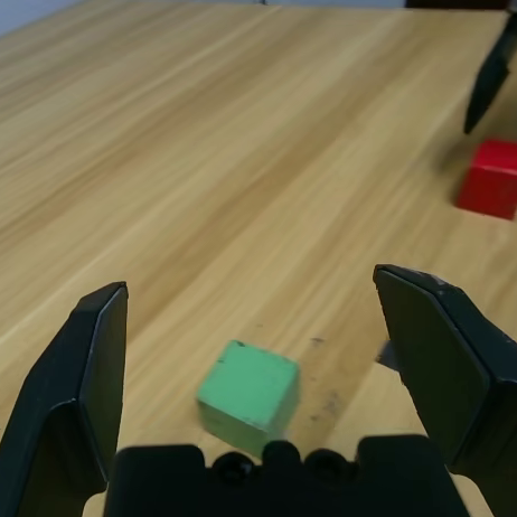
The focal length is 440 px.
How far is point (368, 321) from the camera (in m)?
0.279
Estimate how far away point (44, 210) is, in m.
0.391
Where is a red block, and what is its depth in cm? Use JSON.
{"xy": [503, 168], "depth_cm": 30.5}
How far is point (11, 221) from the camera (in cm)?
38.4
